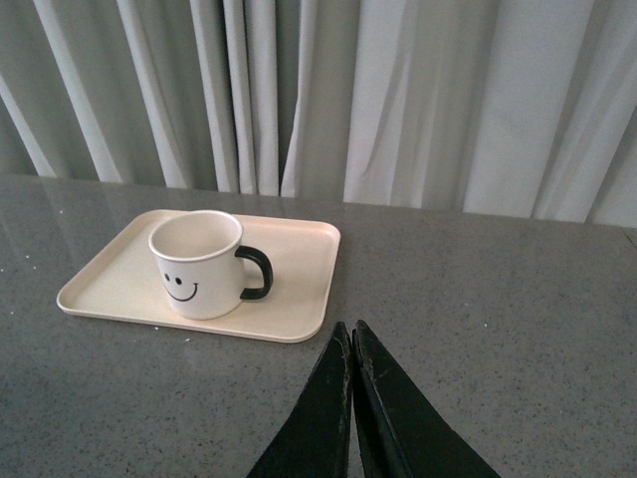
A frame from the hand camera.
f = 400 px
Prompt: Can you tell how far the surface at (490, 31) is from the camera?
(1) 27 cm
(2) 49 cm
Response: 2

Prompt: Need depth of the surface at (214, 85) from the camera.
(1) 57 cm
(2) 86 cm
Response: 1

Prompt: Taking depth into account, what's the distance between the surface at (489, 158) and the surface at (232, 81)?
(1) 23 cm
(2) 65 cm
(3) 38 cm
(4) 110 cm
Response: 3

Prompt: what depth is the surface at (232, 81) at
(1) 56 cm
(2) 82 cm
Response: 1

Prompt: For this image, determine the depth of the surface at (354, 73).
(1) 54 cm
(2) 35 cm
Response: 1

Prompt: From the camera's point of view, is the surface at (445, 70) or the surface at (222, 255) farther away?
(1) the surface at (222, 255)
(2) the surface at (445, 70)
Response: 2

Prompt: Please report the distance between the lens and the surface at (489, 158).
(1) 56 cm
(2) 218 cm
(3) 111 cm
Response: 1

